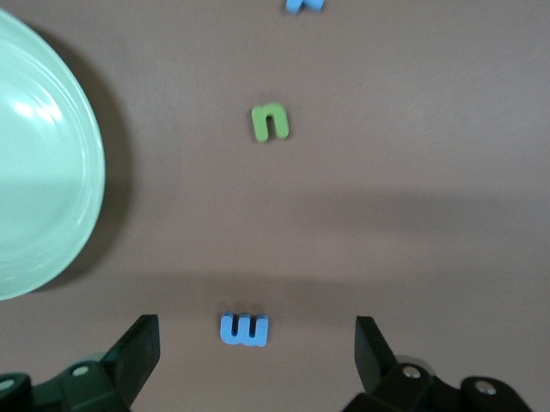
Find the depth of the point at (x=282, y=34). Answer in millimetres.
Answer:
Roughly 226 mm.
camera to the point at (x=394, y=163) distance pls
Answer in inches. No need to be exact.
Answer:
Approximately 10 in.
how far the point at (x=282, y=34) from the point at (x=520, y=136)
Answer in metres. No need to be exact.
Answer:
Close to 0.19 m.
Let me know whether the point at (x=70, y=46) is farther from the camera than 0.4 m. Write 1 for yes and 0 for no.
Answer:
0
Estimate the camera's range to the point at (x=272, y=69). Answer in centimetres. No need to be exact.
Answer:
The camera is 23 cm from the point at (x=272, y=69).
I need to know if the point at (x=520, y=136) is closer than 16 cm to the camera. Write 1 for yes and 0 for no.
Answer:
0
